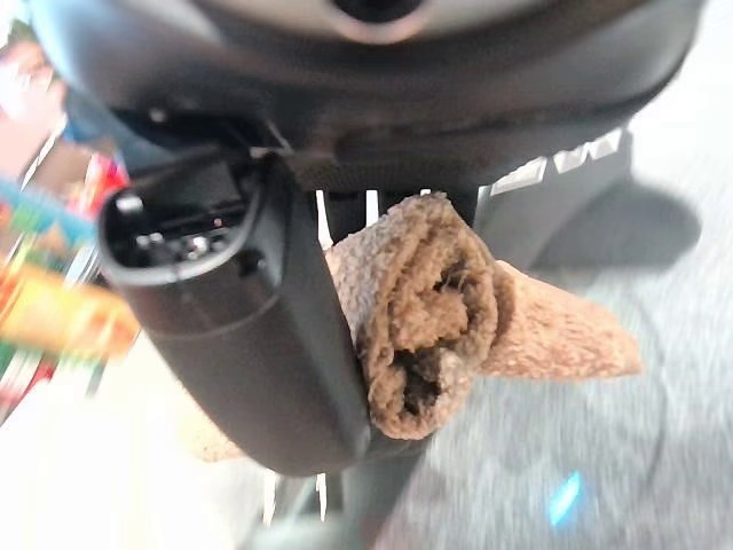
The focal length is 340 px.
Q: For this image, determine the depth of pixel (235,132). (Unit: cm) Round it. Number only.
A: 6
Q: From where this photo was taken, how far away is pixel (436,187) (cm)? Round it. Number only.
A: 8
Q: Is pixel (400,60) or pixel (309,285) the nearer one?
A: pixel (400,60)
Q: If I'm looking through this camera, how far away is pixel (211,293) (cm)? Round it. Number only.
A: 6
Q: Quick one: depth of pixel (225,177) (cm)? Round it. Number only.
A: 6
